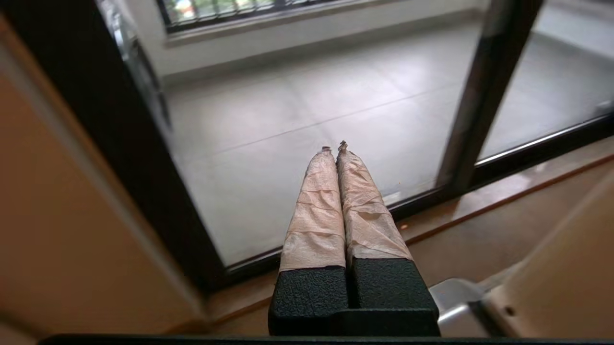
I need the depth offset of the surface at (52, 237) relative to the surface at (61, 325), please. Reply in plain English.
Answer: Estimated -11.8 cm.
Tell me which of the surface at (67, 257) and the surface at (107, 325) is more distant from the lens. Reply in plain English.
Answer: the surface at (107, 325)
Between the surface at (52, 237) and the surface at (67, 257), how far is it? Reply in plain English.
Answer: Roughly 5.4 cm.
